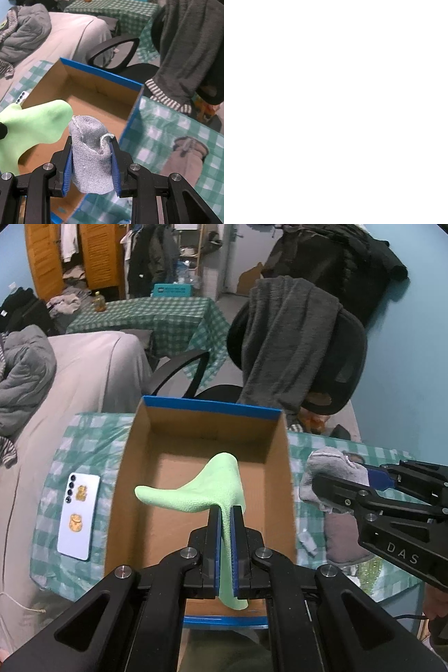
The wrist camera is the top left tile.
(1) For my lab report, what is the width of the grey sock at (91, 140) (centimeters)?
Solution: About 2.7cm
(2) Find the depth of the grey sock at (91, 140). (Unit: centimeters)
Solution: About 10.1cm
